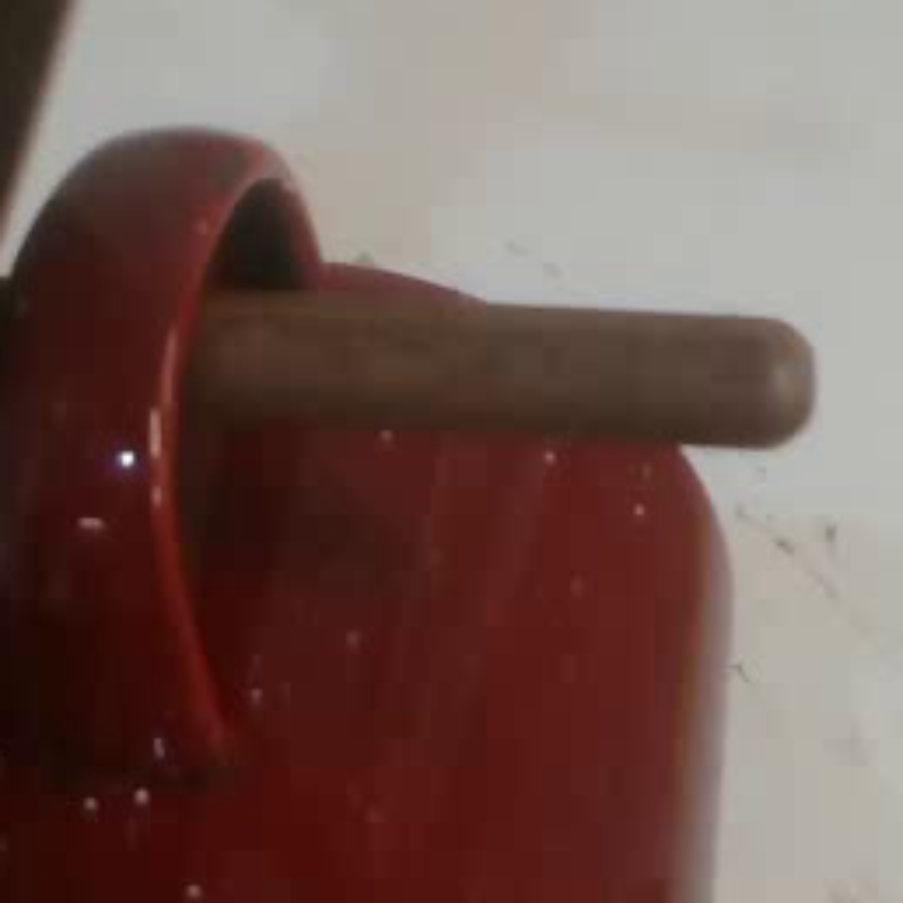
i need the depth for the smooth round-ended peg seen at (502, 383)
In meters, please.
0.148 m
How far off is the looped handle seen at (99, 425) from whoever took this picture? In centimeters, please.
14.7 cm
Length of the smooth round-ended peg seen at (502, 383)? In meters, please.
0.043 m
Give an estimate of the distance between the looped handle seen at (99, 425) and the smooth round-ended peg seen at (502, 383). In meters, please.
0.028 m
